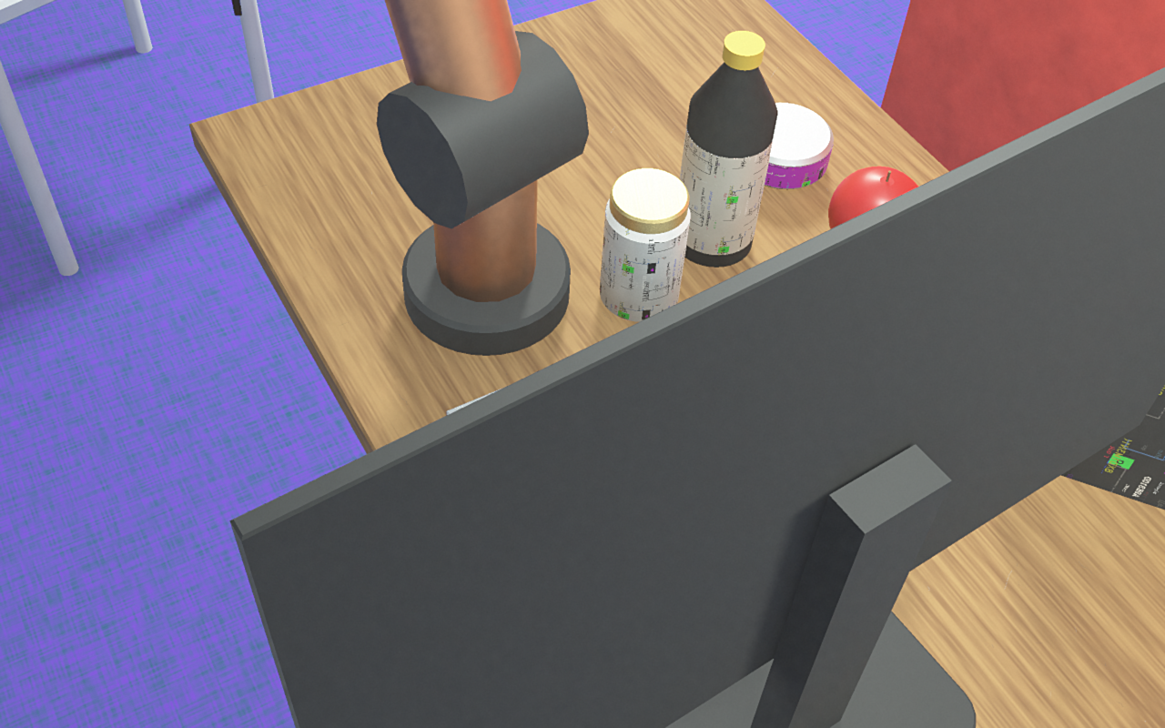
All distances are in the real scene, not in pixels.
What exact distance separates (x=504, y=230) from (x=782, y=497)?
42.8cm

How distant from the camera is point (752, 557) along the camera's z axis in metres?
0.600

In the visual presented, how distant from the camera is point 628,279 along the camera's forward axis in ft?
3.258

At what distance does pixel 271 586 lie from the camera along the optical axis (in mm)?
382

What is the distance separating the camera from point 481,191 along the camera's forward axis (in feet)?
2.846

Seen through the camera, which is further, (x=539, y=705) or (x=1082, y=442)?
(x=1082, y=442)

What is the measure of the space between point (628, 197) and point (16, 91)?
1.604 meters

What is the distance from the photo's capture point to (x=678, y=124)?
46.99 inches

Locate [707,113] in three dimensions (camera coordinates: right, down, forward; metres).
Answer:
(0.095, -0.190, 0.971)

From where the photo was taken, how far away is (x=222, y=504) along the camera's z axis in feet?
5.468

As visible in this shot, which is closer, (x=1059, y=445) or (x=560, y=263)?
(x=1059, y=445)

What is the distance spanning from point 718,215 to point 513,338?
195 mm

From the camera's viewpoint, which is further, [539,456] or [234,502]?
[234,502]

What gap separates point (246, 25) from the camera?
1.890 meters

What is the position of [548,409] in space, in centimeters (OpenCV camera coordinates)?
(-1.1, 1.4, 40.4)

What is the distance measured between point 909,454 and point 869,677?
0.274m

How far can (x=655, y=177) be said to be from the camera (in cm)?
97.5
